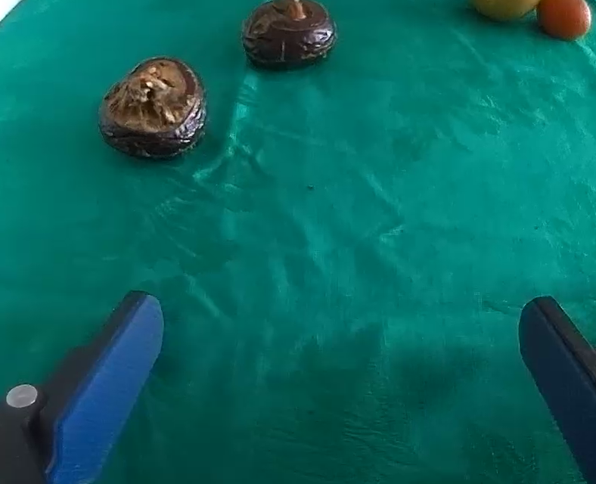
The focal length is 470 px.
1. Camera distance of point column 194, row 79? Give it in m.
0.148 m
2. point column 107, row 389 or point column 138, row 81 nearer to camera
point column 107, row 389
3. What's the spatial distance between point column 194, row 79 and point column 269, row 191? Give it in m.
0.046 m
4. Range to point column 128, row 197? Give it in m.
0.145 m
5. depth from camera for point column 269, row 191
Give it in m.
0.147 m
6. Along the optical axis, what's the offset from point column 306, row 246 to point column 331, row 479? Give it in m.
-0.038 m
